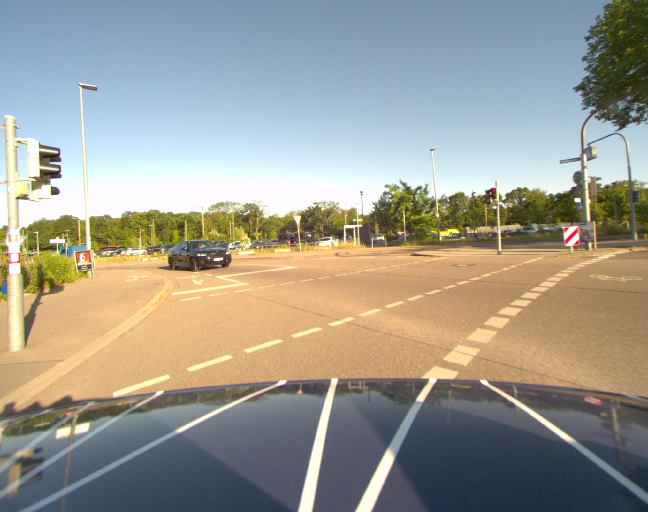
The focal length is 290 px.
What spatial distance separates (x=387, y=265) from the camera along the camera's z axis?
42.3 ft

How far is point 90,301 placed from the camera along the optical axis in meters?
8.38

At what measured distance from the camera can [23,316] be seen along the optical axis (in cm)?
689

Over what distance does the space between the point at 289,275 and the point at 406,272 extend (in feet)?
15.2

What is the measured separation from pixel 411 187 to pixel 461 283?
78.3ft

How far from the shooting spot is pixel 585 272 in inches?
323

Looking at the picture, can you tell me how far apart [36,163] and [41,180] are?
25cm

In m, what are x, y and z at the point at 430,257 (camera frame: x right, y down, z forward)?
(5.63, 0.06, 15.11)

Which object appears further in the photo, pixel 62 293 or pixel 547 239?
pixel 547 239

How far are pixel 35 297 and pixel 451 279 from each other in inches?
493

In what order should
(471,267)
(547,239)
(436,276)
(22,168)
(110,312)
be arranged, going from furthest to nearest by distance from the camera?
(547,239)
(471,267)
(436,276)
(110,312)
(22,168)

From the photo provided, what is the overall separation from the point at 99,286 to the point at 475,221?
3372cm

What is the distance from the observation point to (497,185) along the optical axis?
13098 mm

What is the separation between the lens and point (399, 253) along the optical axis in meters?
20.1

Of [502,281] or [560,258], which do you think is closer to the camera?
[502,281]

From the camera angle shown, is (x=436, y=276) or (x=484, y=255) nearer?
(x=436, y=276)

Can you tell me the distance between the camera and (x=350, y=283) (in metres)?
9.02

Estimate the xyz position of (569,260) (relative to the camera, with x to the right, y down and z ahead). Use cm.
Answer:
(975, 16, 1113)

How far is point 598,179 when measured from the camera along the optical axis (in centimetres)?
1179

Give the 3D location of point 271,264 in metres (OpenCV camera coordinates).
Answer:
(-3.16, 0.47, 18.04)

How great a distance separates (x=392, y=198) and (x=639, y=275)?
22.4 m

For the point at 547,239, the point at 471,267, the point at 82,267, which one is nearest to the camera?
the point at 471,267

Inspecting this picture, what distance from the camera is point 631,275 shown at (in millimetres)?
7588
